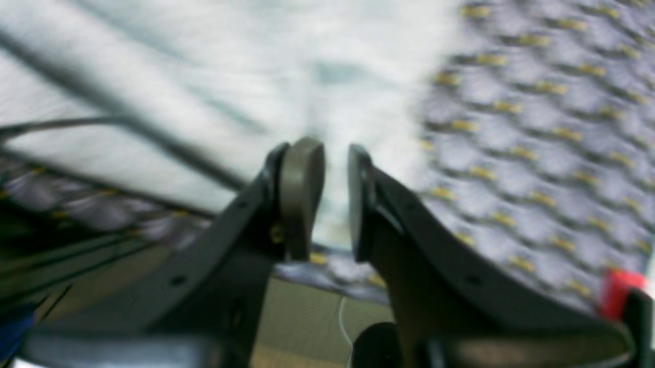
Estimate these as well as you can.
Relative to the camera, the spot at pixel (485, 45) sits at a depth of 0.16 meters.
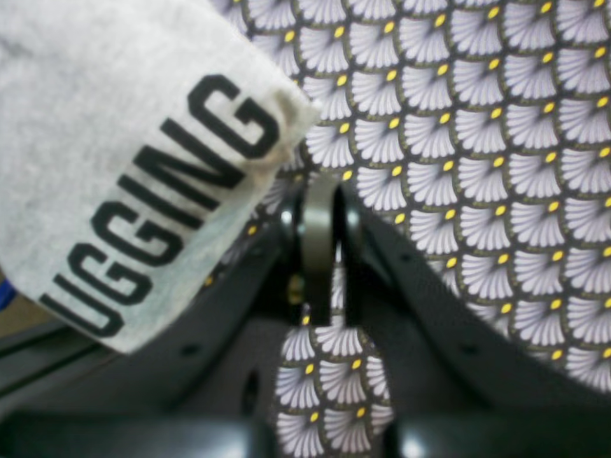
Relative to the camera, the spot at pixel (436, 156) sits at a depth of 0.19 meters.
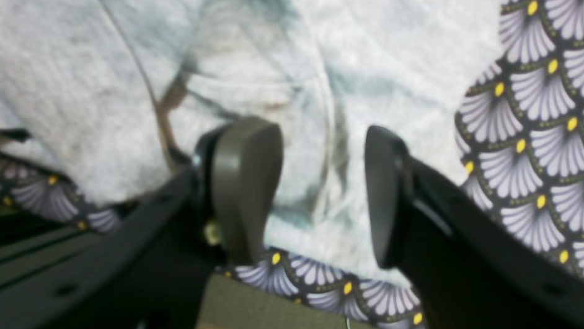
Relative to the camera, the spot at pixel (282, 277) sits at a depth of 0.17 meters.
